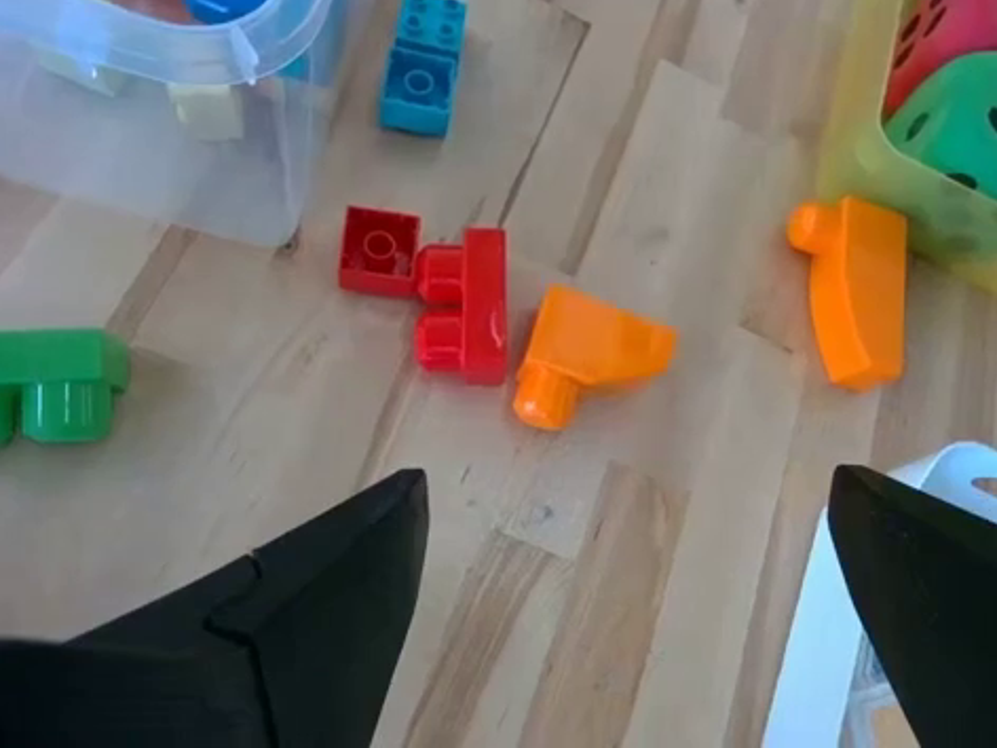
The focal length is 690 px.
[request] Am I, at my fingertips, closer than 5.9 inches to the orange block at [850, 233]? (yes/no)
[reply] no
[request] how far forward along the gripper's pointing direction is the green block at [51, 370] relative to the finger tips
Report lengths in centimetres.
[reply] approximately 13.0 centimetres
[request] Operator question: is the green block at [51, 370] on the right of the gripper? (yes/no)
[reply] no
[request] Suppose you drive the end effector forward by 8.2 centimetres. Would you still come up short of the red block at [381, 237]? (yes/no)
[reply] yes
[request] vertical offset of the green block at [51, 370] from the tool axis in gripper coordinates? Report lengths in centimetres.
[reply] down: 2.6 centimetres
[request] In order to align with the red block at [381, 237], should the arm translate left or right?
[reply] left
